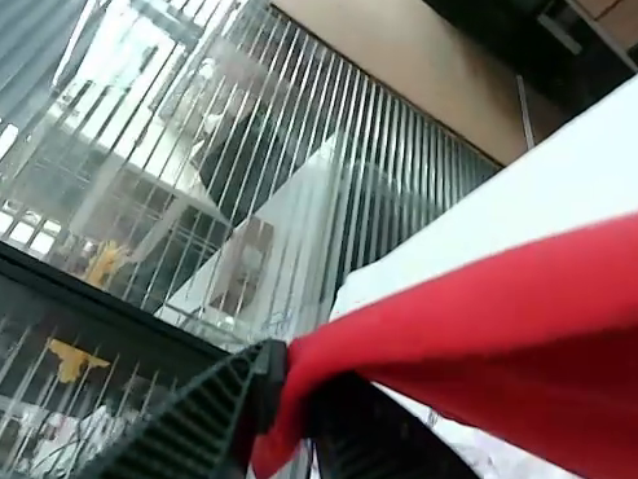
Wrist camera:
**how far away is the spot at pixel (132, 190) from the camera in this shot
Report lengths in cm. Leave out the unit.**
97.7

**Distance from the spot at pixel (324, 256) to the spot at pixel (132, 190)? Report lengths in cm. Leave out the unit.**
37.9

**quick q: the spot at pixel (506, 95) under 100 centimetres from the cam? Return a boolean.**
false

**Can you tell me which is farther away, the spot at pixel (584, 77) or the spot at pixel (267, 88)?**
spot at pixel (584, 77)

